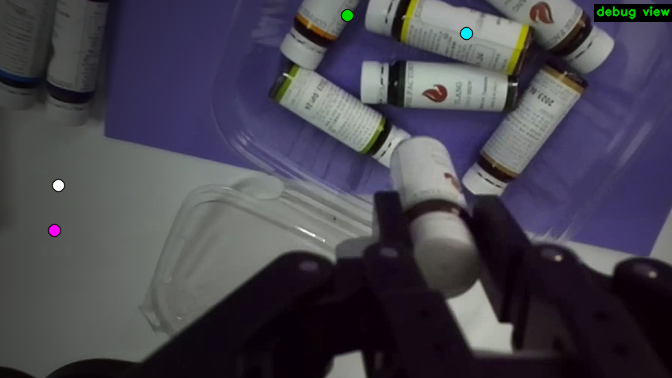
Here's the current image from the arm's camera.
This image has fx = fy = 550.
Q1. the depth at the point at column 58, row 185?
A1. 34.9 centimetres.

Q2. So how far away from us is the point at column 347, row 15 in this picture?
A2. 27.1 centimetres.

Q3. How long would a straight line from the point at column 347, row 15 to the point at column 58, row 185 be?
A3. 21.3 centimetres.

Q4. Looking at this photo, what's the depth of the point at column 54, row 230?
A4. 36.3 centimetres.

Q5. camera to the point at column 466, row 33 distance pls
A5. 25.6 centimetres.

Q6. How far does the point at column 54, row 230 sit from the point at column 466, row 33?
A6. 28.4 centimetres.

